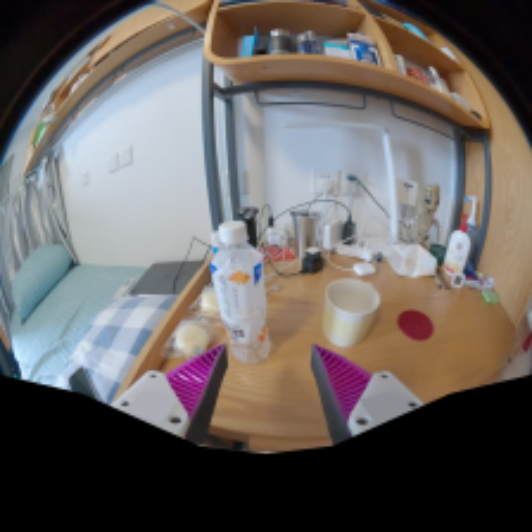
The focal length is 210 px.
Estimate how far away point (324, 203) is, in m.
0.613
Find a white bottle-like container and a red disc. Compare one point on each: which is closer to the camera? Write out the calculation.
White bottle-like container: pixel (236, 269), depth ≈ 20.1 cm
Red disc: pixel (414, 324), depth ≈ 31.5 cm
Comparison: 20.1 < 31.5
Closer to the camera: white bottle-like container
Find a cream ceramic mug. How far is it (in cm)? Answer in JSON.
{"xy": [352, 305], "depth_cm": 34.2}
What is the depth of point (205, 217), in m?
0.714
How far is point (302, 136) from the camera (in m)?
0.533
